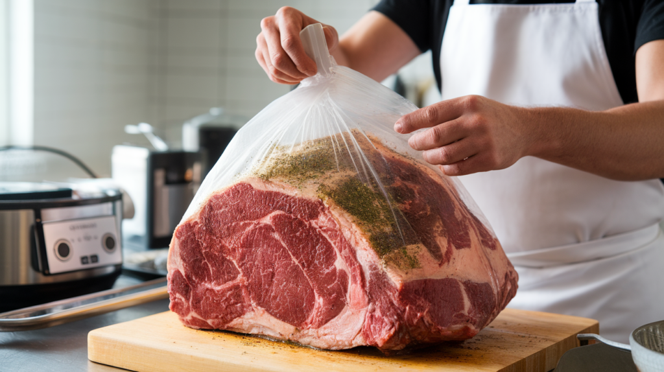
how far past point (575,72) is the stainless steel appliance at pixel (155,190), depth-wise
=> Around 0.45 meters.
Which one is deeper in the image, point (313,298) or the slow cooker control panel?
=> The slow cooker control panel.
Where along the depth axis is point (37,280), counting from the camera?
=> Around 1.36 meters.
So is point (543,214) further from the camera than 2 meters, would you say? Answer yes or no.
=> No.
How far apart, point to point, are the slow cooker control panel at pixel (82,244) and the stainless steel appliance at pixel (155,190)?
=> Around 0.51 meters.
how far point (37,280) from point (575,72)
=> Around 0.91 meters.
